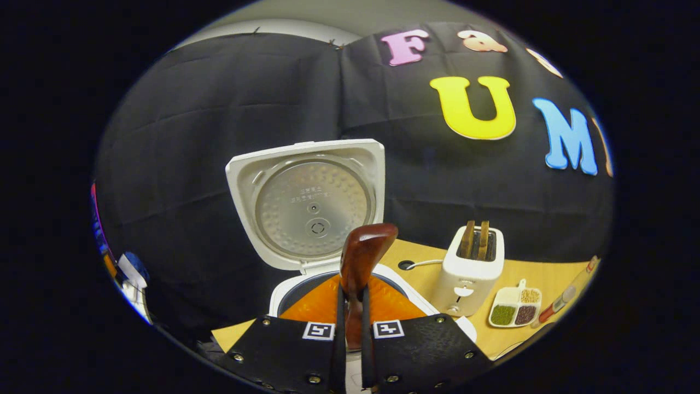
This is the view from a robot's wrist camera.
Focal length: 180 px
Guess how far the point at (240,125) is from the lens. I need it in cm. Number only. 59.1
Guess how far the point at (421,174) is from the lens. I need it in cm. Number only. 68.2
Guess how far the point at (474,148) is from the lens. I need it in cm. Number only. 50.9
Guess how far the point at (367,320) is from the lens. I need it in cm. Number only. 7.4
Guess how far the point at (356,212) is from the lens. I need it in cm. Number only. 29.0
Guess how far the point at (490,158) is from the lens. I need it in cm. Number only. 47.4
